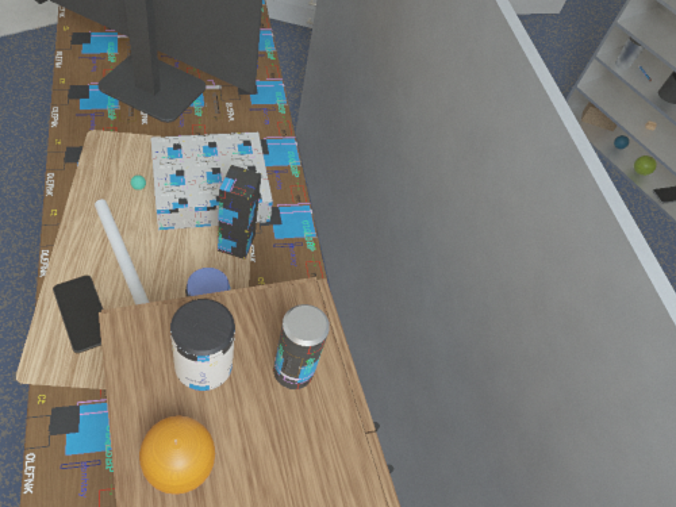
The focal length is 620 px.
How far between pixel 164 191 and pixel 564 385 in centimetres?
80.0

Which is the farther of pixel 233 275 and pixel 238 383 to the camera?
pixel 233 275

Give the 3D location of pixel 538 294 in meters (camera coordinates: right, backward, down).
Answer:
(0.278, -0.898, 0.057)

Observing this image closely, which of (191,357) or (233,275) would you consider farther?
(233,275)

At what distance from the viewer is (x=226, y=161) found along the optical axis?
1.287 meters

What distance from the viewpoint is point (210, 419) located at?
745mm

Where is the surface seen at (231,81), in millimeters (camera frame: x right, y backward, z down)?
(-233, -1338, -374)

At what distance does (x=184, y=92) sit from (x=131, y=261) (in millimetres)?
502

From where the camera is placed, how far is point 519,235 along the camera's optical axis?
0.935 m

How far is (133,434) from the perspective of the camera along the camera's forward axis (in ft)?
2.354

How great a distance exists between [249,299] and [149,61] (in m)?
0.777

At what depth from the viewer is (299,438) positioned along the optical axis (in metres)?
0.753

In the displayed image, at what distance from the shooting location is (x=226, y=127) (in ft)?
4.715

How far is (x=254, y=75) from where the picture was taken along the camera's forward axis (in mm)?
1295

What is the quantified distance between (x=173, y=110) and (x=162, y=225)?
13.51 inches

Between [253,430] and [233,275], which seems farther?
[233,275]

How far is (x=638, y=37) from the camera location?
7.811 feet
